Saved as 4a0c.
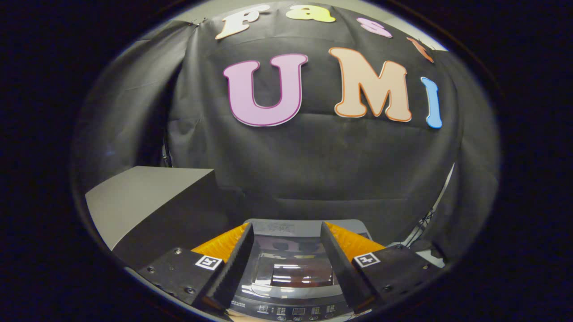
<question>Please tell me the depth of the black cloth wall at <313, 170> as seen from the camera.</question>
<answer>The depth of the black cloth wall at <313, 170> is 45.3 centimeters.</answer>
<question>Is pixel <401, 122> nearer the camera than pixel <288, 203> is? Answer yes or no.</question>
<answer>Yes</answer>
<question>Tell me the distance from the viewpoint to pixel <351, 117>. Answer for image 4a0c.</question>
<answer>Pixel <351, 117> sits 37.6 centimeters from the camera.</answer>
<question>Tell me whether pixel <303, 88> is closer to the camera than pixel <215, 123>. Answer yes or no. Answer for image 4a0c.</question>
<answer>Yes</answer>
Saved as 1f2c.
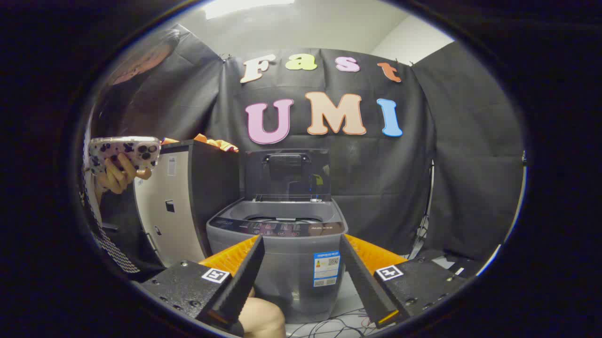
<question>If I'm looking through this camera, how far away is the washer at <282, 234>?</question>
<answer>In camera coordinates, the washer at <282, 234> has a depth of 31.4 centimeters.</answer>
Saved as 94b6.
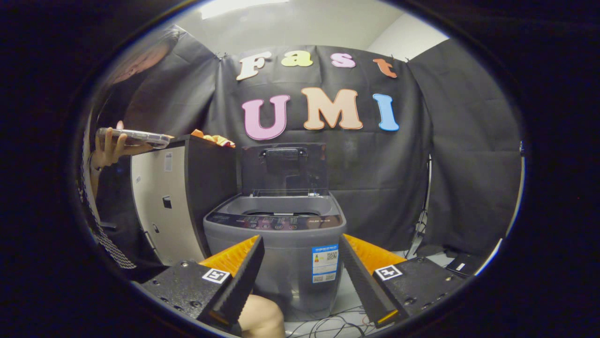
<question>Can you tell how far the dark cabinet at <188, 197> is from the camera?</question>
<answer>The distance between the lens and the dark cabinet at <188, 197> is 29.7 centimeters.</answer>
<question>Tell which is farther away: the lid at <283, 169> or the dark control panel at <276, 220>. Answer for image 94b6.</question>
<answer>Of the lid at <283, 169> and the dark control panel at <276, 220>, the more distant from the viewpoint is the lid.</answer>
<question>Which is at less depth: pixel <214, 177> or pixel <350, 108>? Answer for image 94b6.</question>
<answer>In the depth comparison of pixel <214, 177> and pixel <350, 108>, the closer one is pixel <214, 177>.</answer>
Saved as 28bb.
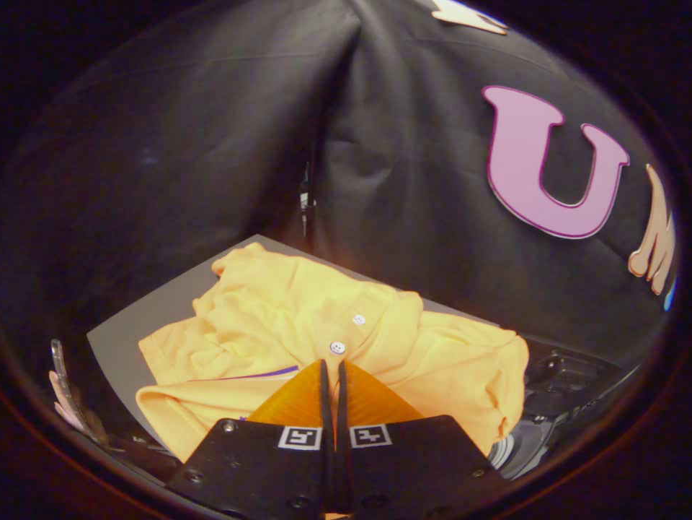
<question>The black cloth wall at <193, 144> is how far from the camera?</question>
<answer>From the lens, the black cloth wall at <193, 144> is about 24.3 centimeters away.</answer>
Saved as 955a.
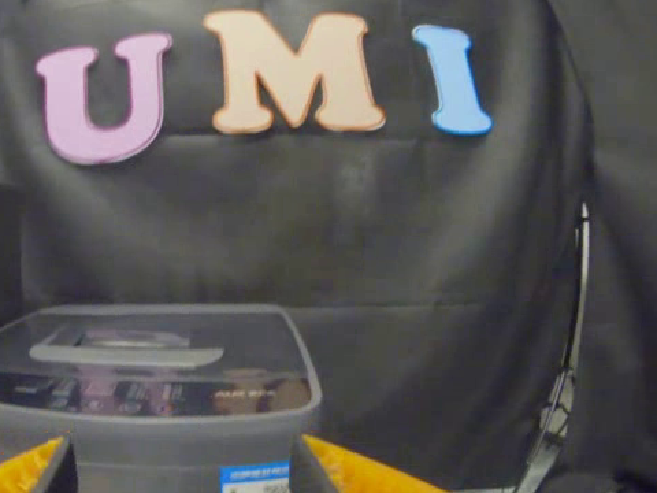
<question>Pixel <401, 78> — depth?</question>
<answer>In this image, the depth of pixel <401, 78> is roughly 82.0 centimeters.</answer>
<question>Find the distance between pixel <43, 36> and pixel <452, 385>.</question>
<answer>A straight line from pixel <43, 36> to pixel <452, 385> would be 112.3 centimeters long.</answer>
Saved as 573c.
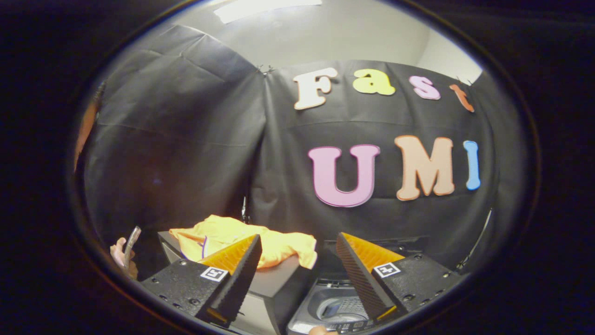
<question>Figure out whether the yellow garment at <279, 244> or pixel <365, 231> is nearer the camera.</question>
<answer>Between pixel <365, 231> and the yellow garment at <279, 244>, the one that comes first in depth is the yellow garment at <279, 244>.</answer>
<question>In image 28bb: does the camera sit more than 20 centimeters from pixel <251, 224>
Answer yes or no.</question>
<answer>Yes</answer>
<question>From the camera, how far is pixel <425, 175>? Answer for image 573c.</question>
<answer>The estimated depth of pixel <425, 175> from the camera is 50.9 centimeters.</answer>
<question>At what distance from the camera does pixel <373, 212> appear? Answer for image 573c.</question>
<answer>Looking through the camera, pixel <373, 212> is about 58.1 centimeters away.</answer>
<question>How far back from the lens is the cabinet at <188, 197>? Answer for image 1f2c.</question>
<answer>Relative to the camera, the cabinet at <188, 197> sits at a depth of 30.1 centimeters.</answer>
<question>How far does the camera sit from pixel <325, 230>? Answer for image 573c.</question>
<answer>Looking through the camera, pixel <325, 230> is about 63.9 centimeters away.</answer>
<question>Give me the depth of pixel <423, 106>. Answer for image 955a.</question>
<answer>The z-distance from the camera to pixel <423, 106> is 82.6 centimeters.</answer>
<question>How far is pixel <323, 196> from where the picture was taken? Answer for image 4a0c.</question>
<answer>The camera sees pixel <323, 196> at a depth of 48.0 centimeters.</answer>
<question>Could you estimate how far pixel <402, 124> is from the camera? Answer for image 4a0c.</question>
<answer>Looking through the camera, pixel <402, 124> is about 35.4 centimeters away.</answer>
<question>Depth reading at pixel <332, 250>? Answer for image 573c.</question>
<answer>Pixel <332, 250> has a depth from the camera of 40.4 centimeters.</answer>
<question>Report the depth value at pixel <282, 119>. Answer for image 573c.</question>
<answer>The camera sees pixel <282, 119> at a depth of 81.0 centimeters.</answer>
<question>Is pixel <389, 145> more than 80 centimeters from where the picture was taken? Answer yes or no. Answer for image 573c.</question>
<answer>No</answer>
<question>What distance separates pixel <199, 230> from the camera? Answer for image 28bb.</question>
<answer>The z-distance from the camera to pixel <199, 230> is 32.5 centimeters.</answer>
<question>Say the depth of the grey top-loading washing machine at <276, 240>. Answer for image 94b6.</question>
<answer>The photo places the grey top-loading washing machine at <276, 240> at a depth of 29.1 centimeters.</answer>
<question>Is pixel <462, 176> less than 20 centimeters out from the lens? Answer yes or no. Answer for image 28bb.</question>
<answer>No</answer>
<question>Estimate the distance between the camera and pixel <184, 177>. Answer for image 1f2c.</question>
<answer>Seen from the camera, pixel <184, 177> lies at a depth of 29.9 centimeters.</answer>
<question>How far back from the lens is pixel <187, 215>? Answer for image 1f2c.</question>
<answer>Pixel <187, 215> sits 30.0 centimeters from the camera.</answer>
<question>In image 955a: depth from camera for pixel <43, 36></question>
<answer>The distance between the lens and pixel <43, 36> is 66.8 centimeters.</answer>
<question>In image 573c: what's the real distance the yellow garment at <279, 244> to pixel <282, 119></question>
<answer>The segment joining the yellow garment at <279, 244> and pixel <282, 119> has a length of 73.5 centimeters.</answer>
